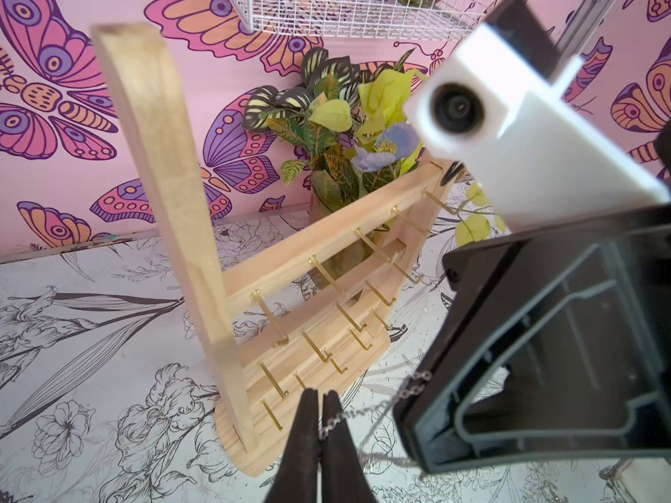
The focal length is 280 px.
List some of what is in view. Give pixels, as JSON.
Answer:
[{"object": "necklace", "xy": [352, 413]}, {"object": "gold hooks", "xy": [270, 319]}]

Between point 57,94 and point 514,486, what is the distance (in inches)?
27.46

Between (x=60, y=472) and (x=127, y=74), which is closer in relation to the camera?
(x=127, y=74)

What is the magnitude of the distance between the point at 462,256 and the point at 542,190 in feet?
0.13

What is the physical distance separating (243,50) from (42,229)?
38.9 cm

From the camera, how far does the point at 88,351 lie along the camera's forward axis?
344mm

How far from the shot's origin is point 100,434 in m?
0.30

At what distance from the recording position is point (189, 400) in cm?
33.6

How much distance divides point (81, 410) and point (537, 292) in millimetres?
443

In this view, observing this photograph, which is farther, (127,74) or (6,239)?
(6,239)

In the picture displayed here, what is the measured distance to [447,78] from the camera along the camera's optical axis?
0.291 feet

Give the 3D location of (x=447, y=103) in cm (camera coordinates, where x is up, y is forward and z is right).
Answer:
(4.7, 9.6, 3.7)

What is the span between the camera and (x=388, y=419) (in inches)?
14.41

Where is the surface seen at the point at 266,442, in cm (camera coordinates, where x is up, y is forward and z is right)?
(-20.2, 31.7, -7.9)

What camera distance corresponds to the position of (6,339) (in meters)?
0.33

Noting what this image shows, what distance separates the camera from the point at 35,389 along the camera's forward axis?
0.31 meters

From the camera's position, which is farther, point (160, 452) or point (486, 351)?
point (160, 452)

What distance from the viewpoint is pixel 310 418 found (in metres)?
0.08
